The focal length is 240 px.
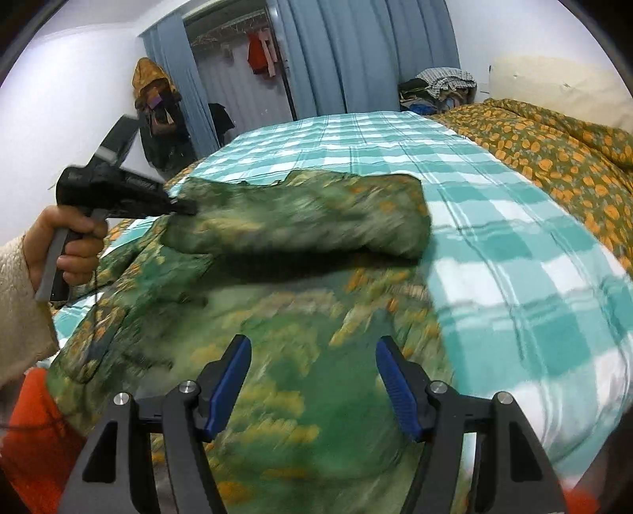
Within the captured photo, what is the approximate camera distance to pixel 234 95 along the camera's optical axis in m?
3.082

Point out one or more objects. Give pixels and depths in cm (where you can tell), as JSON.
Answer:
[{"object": "orange-flowered quilt", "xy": [554, 146]}, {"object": "jacket", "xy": [300, 348], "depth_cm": 18.9}]

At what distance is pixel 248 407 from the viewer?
0.159 m

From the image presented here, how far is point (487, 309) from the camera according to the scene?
20.4cm

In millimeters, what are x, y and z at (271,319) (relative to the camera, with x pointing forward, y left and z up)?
(219, 39, -42)

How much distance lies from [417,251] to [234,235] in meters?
0.202

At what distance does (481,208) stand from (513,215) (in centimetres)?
6.6

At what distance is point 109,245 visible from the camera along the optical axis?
23.39 inches

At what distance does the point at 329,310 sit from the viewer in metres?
0.215

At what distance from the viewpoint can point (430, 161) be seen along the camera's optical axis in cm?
56.9

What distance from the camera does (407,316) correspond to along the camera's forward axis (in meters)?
0.188

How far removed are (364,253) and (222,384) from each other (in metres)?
0.227

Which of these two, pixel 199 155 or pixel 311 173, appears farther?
pixel 199 155

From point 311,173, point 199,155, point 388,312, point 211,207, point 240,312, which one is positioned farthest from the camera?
point 199,155

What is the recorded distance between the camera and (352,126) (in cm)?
107.5

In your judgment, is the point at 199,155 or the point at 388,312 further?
the point at 199,155

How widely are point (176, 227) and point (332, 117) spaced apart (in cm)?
147.3

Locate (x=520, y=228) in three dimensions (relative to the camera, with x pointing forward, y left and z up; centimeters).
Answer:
(28.6, -33.4, 7.4)
